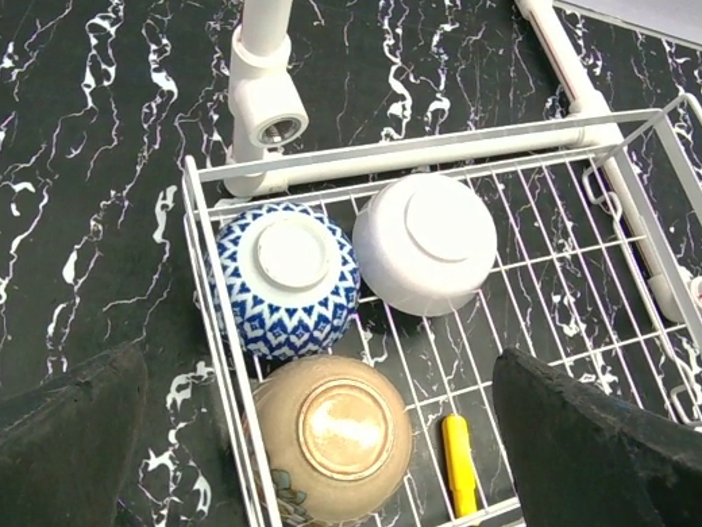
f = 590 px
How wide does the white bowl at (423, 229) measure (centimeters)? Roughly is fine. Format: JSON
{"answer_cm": 10}
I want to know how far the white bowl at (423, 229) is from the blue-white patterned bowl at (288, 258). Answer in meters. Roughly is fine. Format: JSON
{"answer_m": 0.10}
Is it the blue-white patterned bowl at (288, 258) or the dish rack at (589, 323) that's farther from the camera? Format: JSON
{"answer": "dish rack"}
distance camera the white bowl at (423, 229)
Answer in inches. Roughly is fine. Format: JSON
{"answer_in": 16}
